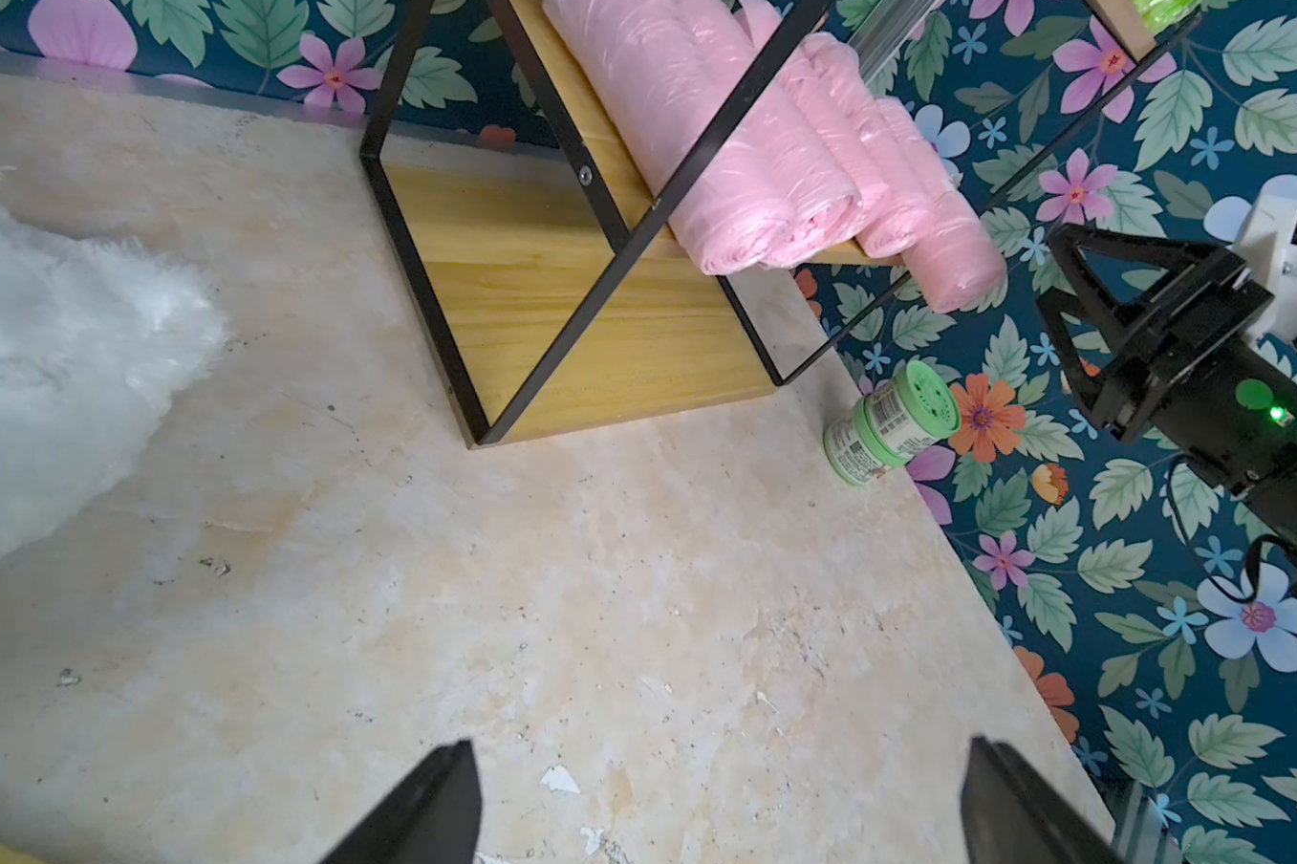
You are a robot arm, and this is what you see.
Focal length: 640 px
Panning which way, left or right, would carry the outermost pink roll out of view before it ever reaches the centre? left
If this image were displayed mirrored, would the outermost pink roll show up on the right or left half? left
